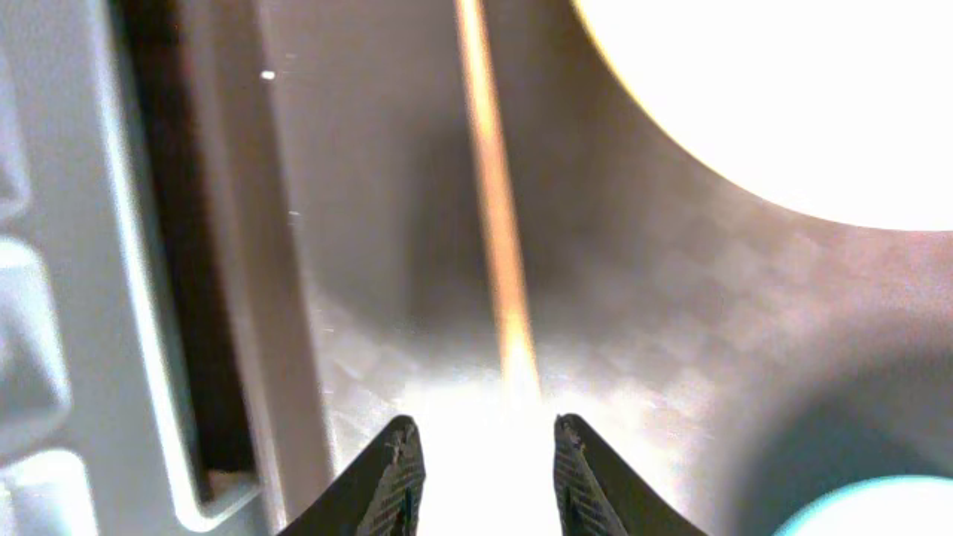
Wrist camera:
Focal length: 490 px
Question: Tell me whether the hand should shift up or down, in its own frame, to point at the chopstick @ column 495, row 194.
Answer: up

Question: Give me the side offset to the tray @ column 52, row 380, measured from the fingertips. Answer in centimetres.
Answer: left: 8.0 centimetres

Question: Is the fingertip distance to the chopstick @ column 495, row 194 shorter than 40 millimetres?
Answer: nope

